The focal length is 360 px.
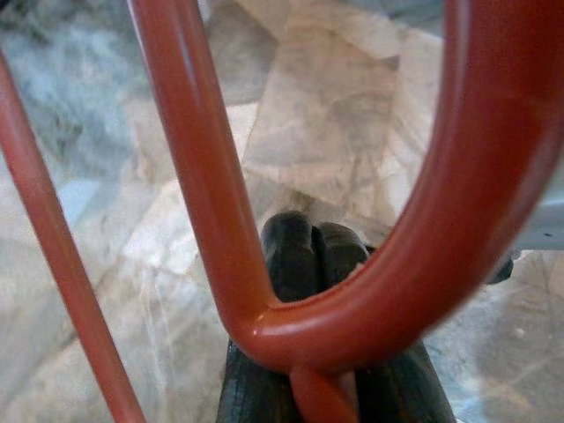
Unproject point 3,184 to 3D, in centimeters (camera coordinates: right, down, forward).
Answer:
(-63.0, -6.2, 79.4)

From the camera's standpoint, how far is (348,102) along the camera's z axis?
87.3cm

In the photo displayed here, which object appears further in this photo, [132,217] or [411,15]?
[411,15]

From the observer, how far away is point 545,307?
28.87 inches

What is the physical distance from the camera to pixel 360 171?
81.8 cm

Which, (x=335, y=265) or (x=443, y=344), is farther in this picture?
(x=443, y=344)

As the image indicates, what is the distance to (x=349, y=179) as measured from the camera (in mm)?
810

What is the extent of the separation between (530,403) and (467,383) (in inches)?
4.97

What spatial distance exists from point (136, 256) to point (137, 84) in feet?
1.392

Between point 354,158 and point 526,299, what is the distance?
46.4 cm

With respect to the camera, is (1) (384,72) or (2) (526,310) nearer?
(2) (526,310)

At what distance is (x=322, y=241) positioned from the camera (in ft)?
0.258

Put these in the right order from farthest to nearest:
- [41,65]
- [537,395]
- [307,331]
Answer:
[41,65] → [537,395] → [307,331]

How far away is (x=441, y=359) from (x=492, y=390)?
0.359 feet

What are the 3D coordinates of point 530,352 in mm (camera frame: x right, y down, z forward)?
(485, 279, 708)

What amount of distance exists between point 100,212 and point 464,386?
824mm

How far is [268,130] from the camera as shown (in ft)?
2.730

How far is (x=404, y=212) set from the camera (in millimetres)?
53

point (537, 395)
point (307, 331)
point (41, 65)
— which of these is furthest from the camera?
point (41, 65)

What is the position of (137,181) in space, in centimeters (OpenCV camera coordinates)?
(-33.1, -7.0, 79.5)

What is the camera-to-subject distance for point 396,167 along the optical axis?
828mm

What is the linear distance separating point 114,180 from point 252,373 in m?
0.833

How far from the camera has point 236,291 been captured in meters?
0.061
